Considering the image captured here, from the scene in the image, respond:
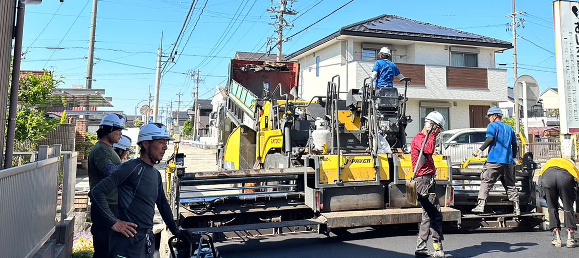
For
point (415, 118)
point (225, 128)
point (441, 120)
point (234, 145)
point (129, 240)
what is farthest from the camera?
point (415, 118)

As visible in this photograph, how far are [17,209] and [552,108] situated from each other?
163 feet

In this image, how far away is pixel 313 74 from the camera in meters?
23.5

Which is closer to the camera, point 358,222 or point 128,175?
point 128,175

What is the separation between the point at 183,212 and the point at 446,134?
11223 millimetres

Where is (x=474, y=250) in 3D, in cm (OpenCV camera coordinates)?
(249, 164, 551)

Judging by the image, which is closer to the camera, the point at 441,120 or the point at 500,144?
the point at 441,120

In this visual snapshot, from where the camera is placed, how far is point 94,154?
3.78 meters

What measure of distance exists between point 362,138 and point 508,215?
102 inches

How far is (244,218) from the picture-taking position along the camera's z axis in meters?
5.86

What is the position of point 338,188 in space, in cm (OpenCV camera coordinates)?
(70, 87, 594)

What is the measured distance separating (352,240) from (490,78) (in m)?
17.9

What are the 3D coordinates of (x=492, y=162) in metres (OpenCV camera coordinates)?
(3.20, 0.53, 6.46)

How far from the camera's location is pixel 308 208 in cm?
598

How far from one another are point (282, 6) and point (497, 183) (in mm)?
16406

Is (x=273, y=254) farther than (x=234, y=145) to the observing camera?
No

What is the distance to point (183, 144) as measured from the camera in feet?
167

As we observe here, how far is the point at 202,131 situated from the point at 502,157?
6354 centimetres

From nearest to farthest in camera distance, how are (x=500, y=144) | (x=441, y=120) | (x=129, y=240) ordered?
(x=129, y=240), (x=441, y=120), (x=500, y=144)

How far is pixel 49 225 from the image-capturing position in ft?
15.0

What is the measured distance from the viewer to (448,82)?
20.1m

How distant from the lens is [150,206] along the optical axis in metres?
3.24

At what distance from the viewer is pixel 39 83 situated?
30.5ft
